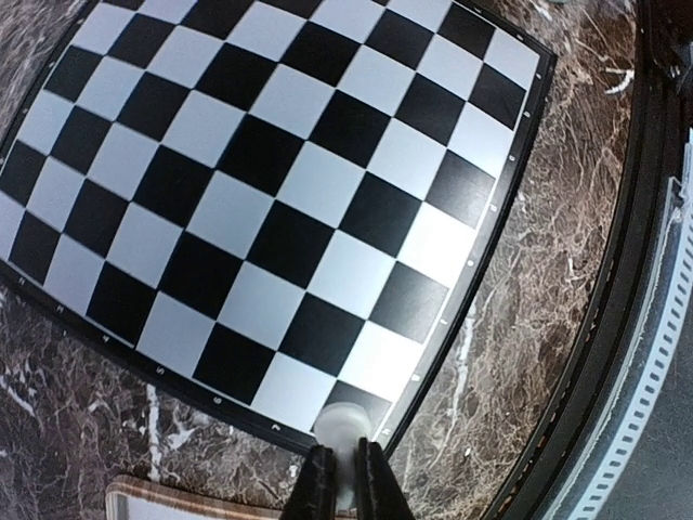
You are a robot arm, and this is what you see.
How far away does the point at [350, 336] sit from the point where this was shot? 6.8 inches.
What's the range from the camera to the board at [271, 195]? 6.6 inches.
distance camera the point at [522, 148] 7.2 inches.
The point at [499, 224] is how far from the camera? 7.1 inches.
Give the depth of the point at [531, 75] relative to the camera. 7.2 inches.
What's the range from the camera to the point at [196, 108]? 6.4 inches.
